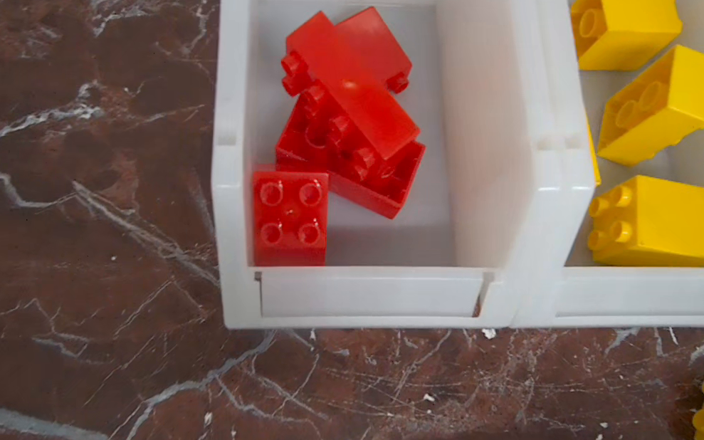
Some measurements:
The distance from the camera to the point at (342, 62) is 20.0 centimetres.
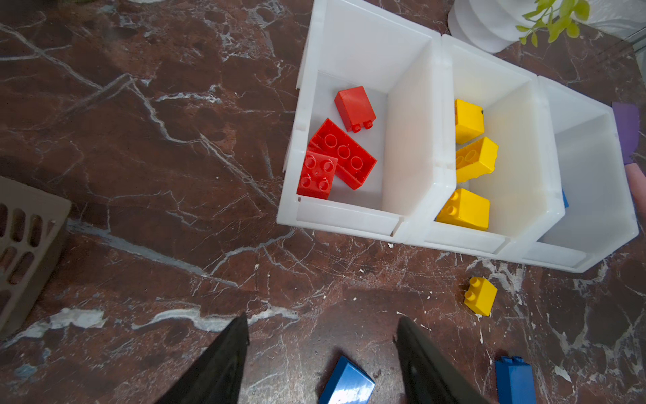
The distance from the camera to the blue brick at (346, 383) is 19.0 centimetres.
